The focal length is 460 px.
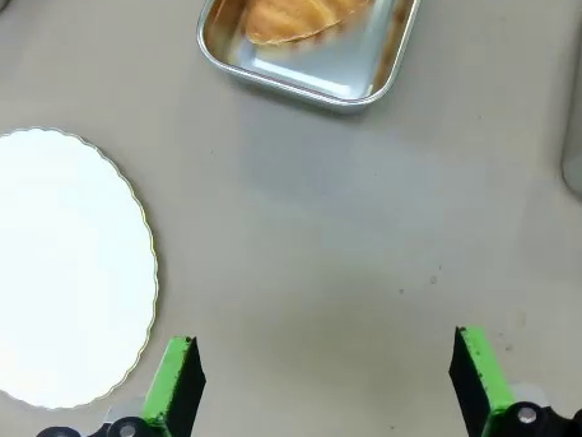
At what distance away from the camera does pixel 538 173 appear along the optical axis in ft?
1.01

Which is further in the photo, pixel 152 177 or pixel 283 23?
pixel 152 177

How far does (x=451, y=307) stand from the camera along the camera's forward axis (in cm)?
31.1

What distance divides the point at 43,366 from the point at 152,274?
0.423ft

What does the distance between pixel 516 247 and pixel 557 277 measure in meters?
0.04

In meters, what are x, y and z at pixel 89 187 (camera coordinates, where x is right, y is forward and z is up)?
(-0.148, 0.314, 0.022)

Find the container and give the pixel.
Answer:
(316,88)

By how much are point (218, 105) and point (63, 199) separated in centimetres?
13.8

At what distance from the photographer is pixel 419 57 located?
1.033ft

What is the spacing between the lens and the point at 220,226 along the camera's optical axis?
322mm

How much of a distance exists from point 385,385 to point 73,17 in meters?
0.39

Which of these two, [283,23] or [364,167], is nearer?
[283,23]

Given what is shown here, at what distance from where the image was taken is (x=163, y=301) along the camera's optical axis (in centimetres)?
32.4

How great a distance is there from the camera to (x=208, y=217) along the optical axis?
1.058 ft

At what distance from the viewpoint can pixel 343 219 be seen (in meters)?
0.32

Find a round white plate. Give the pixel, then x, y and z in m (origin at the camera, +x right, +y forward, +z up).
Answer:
(45, 264), at (-0.191, 0.321, -0.036)

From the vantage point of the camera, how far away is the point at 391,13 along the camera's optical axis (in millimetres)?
313

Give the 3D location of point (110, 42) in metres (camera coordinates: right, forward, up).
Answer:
(-0.145, 0.329, 0.140)
